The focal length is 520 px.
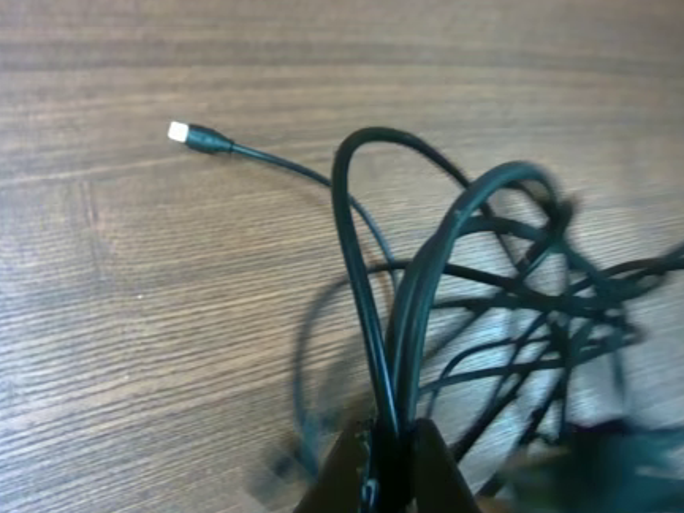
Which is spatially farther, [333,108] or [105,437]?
[333,108]

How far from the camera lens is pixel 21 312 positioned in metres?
0.209

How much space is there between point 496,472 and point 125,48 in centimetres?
27.8

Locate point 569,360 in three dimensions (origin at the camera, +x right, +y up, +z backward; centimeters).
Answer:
(13.7, -6.3, -29.6)

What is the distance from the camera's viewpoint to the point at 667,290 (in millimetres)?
339

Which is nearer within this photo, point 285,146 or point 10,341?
point 10,341

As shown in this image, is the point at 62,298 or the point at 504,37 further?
the point at 504,37

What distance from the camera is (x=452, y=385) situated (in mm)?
269

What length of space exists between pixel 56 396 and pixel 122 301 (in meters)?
0.043

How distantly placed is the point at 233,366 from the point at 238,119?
0.116m

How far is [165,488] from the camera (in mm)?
214

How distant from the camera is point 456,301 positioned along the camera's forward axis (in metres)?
0.277

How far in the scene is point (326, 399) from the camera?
0.243m

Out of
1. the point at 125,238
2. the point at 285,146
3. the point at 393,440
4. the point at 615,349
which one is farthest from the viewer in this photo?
the point at 615,349

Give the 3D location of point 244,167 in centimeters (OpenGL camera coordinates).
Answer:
(-4.5, 4.2, -25.0)

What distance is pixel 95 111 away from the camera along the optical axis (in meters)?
0.232

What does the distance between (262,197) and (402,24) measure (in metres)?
0.139

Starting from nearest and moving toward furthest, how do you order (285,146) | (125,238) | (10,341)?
(10,341) → (125,238) → (285,146)

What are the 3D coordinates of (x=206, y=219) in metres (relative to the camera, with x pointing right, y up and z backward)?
(-0.060, 0.017, -0.239)

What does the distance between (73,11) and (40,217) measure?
0.093 metres

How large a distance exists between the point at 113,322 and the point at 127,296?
1.1 cm

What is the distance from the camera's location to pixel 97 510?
0.671 ft

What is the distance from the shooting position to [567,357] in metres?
0.296
